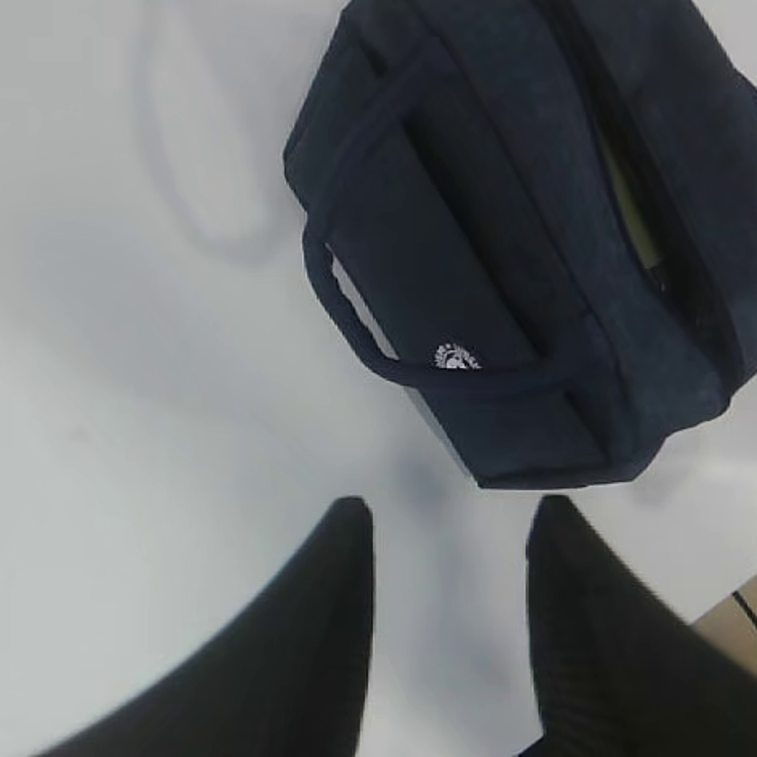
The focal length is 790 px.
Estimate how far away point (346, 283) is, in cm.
44.6
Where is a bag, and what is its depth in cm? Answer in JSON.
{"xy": [561, 203], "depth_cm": 28.9}
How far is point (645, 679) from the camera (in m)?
0.07
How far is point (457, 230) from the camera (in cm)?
33.0
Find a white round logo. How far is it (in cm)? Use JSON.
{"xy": [458, 354], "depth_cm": 37.3}
